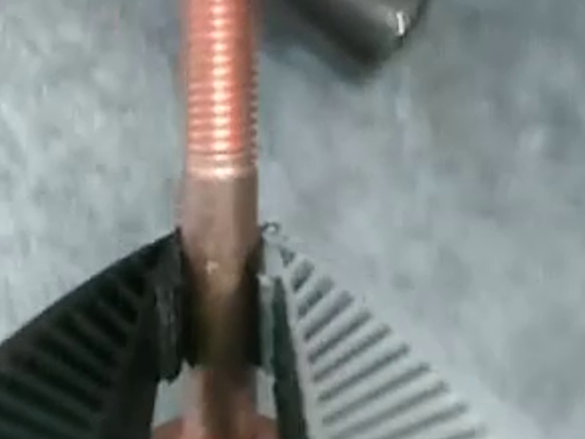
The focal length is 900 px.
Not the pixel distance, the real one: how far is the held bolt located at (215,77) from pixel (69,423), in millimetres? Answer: About 50 mm.
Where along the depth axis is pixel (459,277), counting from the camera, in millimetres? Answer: About 150 mm.
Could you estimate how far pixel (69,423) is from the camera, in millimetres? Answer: About 94 mm.
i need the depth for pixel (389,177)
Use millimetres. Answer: About 147 mm.
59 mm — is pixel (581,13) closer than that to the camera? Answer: No.
